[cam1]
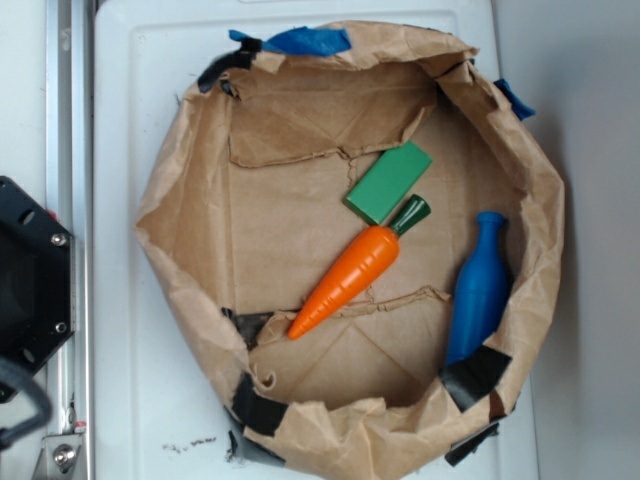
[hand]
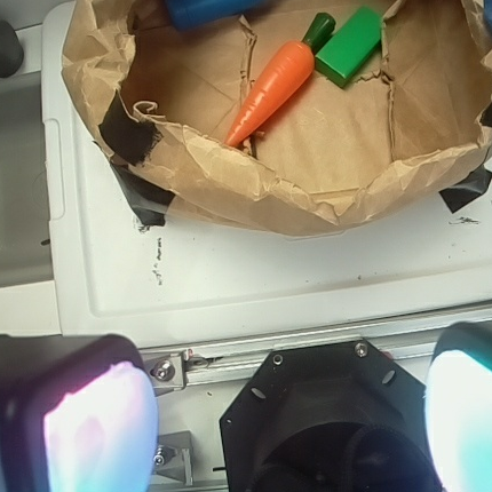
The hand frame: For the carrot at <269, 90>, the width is 1.1 inches.
